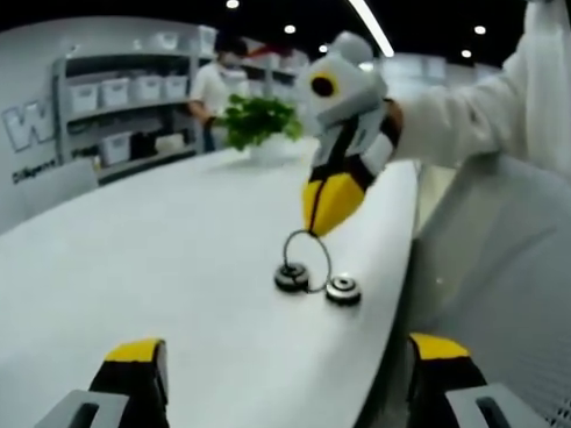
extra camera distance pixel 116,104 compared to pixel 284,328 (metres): 1.399
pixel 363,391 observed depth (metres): 0.157
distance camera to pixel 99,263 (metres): 0.335
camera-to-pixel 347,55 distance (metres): 0.189
